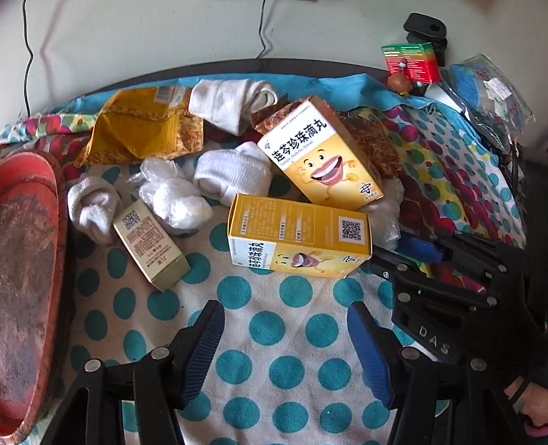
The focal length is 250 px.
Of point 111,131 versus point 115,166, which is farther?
point 115,166

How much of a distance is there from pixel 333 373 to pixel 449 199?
8.78 inches

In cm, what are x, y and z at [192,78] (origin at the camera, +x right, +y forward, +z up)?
(-11.2, 28.2, 19.8)

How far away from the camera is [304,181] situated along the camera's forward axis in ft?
0.581

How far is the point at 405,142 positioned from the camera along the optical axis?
10.93 inches

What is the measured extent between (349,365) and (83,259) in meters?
0.229

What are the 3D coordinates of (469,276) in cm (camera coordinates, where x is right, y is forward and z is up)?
(14.2, 13.4, -3.7)

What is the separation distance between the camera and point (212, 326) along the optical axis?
0.325 feet

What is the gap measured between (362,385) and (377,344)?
0.099 metres

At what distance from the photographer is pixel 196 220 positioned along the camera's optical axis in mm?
158

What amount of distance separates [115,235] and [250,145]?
0.402ft

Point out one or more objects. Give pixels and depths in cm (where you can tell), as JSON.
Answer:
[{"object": "red tray", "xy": [12, 282]}, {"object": "white socks", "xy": [233, 174], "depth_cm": 16.6}, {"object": "foil packets", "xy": [145, 126], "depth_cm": 20.7}, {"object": "small beige box", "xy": [151, 248], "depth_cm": 14.6}]

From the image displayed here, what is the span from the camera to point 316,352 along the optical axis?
15.1 centimetres

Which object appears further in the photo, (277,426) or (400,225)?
(400,225)

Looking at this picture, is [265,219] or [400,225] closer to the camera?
[265,219]

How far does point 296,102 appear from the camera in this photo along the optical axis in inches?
7.75

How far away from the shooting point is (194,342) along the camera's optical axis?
0.267 ft

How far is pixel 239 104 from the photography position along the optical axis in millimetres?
197
